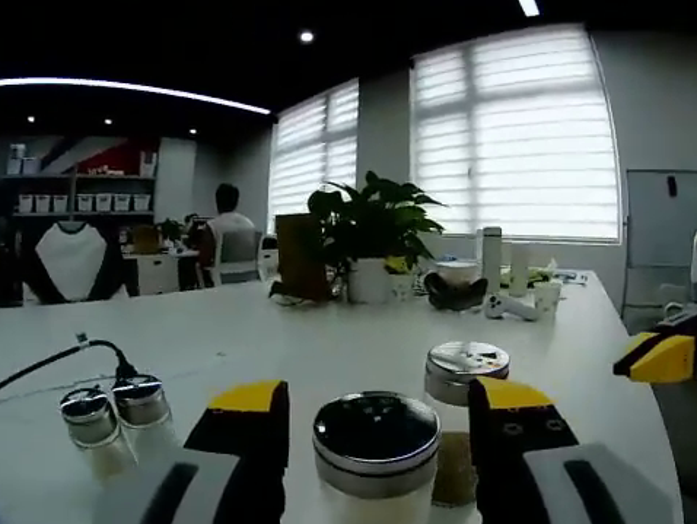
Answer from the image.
Input: Find which of the spot at pixel (460,496) and the white table at (270,339) lies farther from the camera.
Output: Probably the white table at (270,339).
Input: Find which of the spot at pixel (365,275) and the spot at pixel (607,167) lies farther from the camera.
Output: Probably the spot at pixel (607,167).
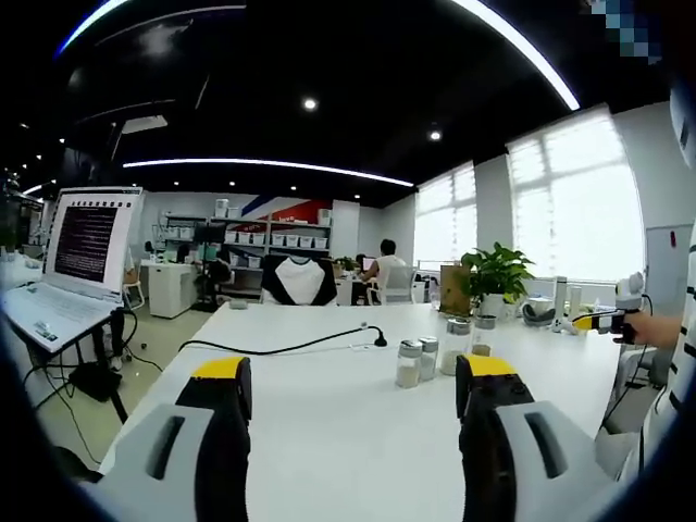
Input: Find which of the spot at pixel (465,194) and the spot at pixel (163,266) lies farther from the camera.
Output: Probably the spot at pixel (465,194).
Input: Find which of the spot at pixel (519,228) and the spot at pixel (202,320) lies farther from the camera.
Output: Probably the spot at pixel (202,320).
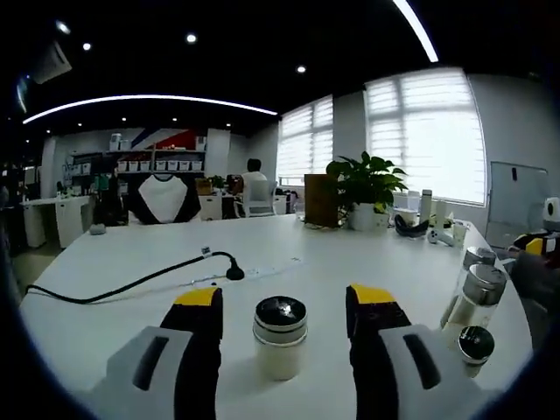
Input: Find which of the white table at (350,262) and the white seasoning bottle at (280,342) lies farther from the camera.
Output: Probably the white table.
Input: Find which of the potted plant at (367,188) and the spot at pixel (266,135) lies farther from the camera.
Output: Probably the spot at pixel (266,135).
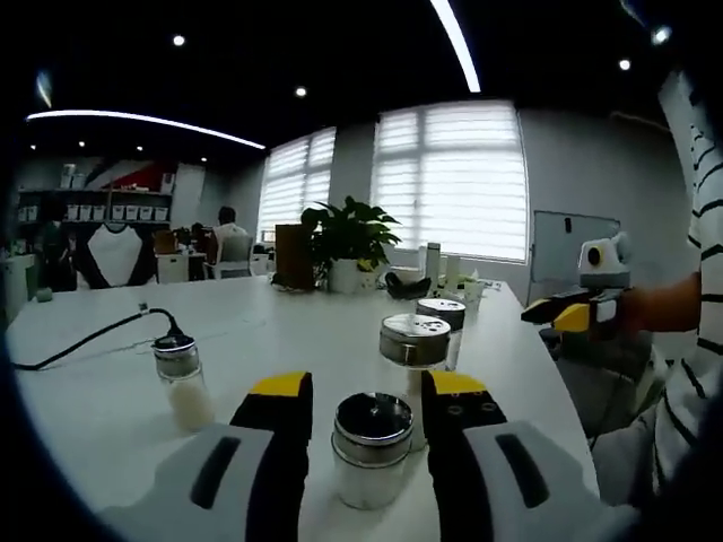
Input: Find which of the small white-filled shaker at (181,381) and the spot at pixel (184,189) lies farther from the camera.
Output: Probably the spot at pixel (184,189).
Input: Find which of the spot at pixel (415,189) and the spot at pixel (292,228) lies farther from the camera.
Output: Probably the spot at pixel (415,189).
